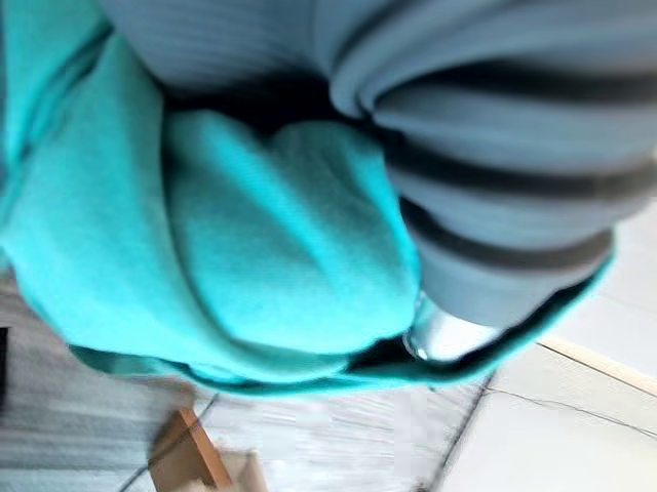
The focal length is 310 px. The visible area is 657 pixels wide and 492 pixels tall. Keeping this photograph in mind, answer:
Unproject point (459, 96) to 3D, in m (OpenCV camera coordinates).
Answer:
(0.024, -0.032, 0.062)

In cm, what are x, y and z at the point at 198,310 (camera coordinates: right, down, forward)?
(-3.7, 1.5, 8.4)

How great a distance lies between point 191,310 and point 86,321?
1.65 inches

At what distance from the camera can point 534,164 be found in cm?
6.6

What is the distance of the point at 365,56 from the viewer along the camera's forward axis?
0.212 ft

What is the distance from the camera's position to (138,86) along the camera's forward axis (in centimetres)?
8.8

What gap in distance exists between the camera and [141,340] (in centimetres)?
9.3

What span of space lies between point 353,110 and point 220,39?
0.131 ft

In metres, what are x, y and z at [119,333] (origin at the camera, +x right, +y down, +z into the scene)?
(-0.066, 0.024, 0.095)

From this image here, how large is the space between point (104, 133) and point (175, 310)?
0.171 ft

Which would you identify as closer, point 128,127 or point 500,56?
point 500,56

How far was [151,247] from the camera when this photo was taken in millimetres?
84

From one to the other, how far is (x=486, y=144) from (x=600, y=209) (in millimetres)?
28

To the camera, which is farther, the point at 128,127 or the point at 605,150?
the point at 128,127

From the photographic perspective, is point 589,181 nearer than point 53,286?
Yes

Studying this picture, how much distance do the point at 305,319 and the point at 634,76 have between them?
0.079m

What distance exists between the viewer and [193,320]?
83mm

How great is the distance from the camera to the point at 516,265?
3.13 inches

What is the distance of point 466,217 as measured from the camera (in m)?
0.075

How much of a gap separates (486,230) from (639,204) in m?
0.031

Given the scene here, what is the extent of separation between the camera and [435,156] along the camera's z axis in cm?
7.5
